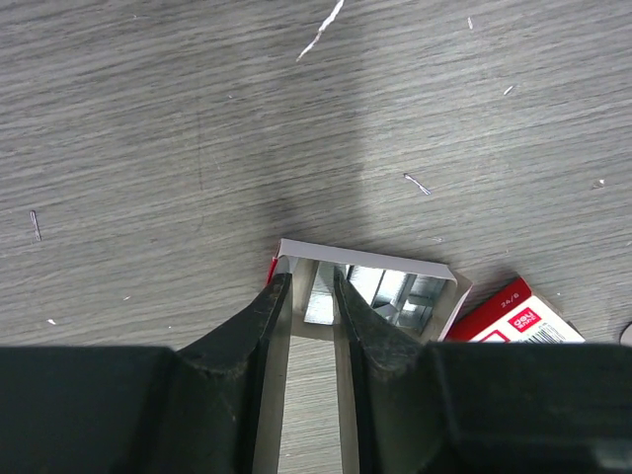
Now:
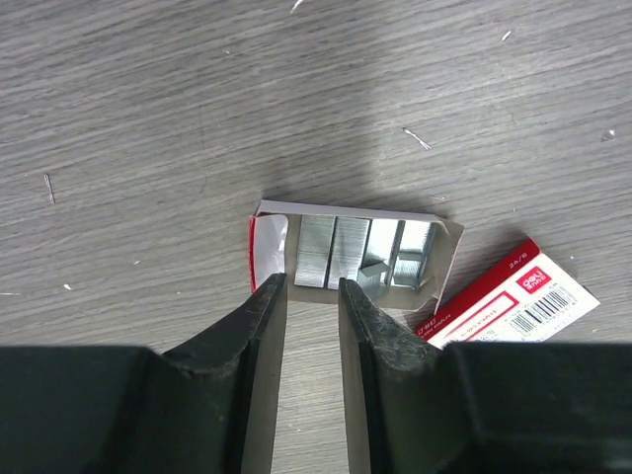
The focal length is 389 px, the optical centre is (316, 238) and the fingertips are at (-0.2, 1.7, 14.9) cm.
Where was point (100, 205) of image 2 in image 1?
[90, 242]
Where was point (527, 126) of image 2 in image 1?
[523, 174]
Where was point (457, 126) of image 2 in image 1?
[457, 173]
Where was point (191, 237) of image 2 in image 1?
[185, 274]
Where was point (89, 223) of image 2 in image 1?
[77, 260]
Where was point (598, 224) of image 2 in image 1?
[585, 264]
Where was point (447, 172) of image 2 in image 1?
[445, 215]
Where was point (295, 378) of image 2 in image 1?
[287, 407]
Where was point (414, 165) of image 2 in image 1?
[413, 208]
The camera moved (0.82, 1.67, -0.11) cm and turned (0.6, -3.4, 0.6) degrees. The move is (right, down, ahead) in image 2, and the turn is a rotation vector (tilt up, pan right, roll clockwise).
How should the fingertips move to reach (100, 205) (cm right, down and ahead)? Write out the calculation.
Same point in image 1: (90, 242)
Lens distortion: small
With the camera's turn undone = (90, 242) rotated by (-0.6, 3.4, -0.6) degrees = (120, 248)
Disparity in y = 248 - 205 = 43 px
Pixels from centre = 248 - 238 = 10 px
Depth = (focal length * move down - pixels from centre * move ahead) / disparity = (389 * 1.67 - 10 * (-0.11)) / 43 = (649.63 - (-1.1)) / 43 = 650.73 / 43 = 15.1 cm
Right of the camera = (x - centre x) * depth / focal length = (100 - 316) * 15.1 / 389 = -8.4 cm
Down from the camera = (y - centre y) * depth / focal length = (205 - 238) * 15.1 / 389 = -1.3 cm
From the fingertips = (right, down, depth) - fingertips = (-8.4, -1.3, 15.1) - (-0.2, 1.7, 14.9) = (-8.2, -3.0, 0.2) cm
Would closing now pinch that exact spot? no
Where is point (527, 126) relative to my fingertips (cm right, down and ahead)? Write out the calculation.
Same point in image 1: (523, 174)
Lens distortion: small
With the camera's turn undone = (523, 174) rotated by (-0.6, 3.4, -0.6) degrees = (553, 174)
Disparity in y = 174 - 126 = 48 px
Pixels from centre = 174 - 238 = -64 px
Depth = (focal length * move down - pixels from centre * move ahead) / disparity = (389 * 1.67 - (-64) * (-0.11)) / 48 = (649.63 - 7.04) / 48 = 642.59 / 48 = 13.4 cm
Right of the camera = (x - centre x) * depth / focal length = (527 - 316) * 13.4 / 389 = 7.3 cm
Down from the camera = (y - centre y) * depth / focal length = (126 - 238) * 13.4 / 389 = -3.9 cm
From the fingertips = (right, down, depth) - fingertips = (7.3, -3.9, 13.4) - (-0.2, 1.7, 14.9) = (7.5, -5.6, -1.5) cm
Would closing now pinch that exact spot? no
